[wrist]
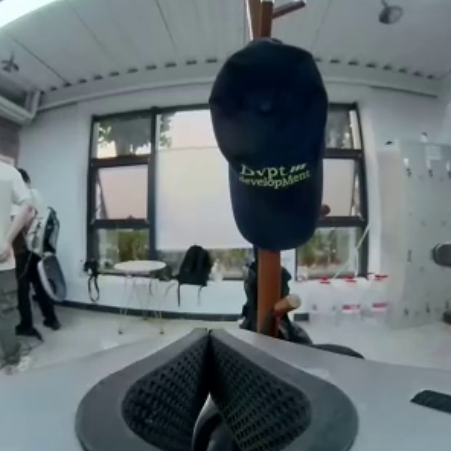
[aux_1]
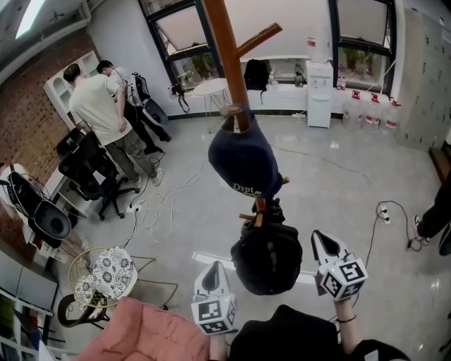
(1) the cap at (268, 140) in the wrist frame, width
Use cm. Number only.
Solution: 12.8
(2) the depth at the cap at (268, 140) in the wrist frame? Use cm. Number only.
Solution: 25.6
